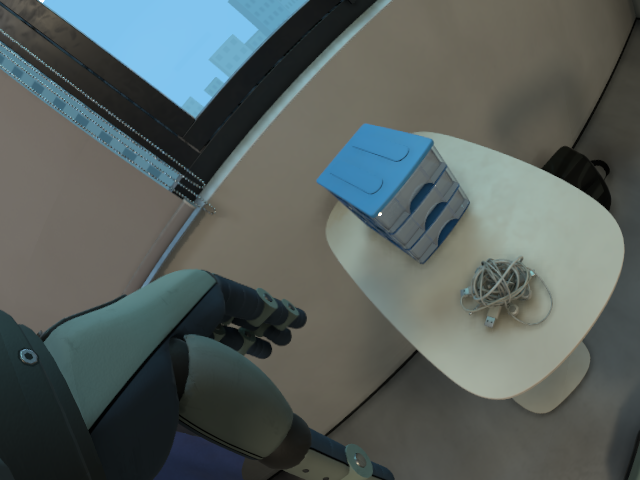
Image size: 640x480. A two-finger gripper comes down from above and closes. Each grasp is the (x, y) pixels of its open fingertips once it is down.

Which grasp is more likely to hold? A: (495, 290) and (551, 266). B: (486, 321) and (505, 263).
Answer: B

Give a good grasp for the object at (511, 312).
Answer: [[474, 272], [521, 304]]

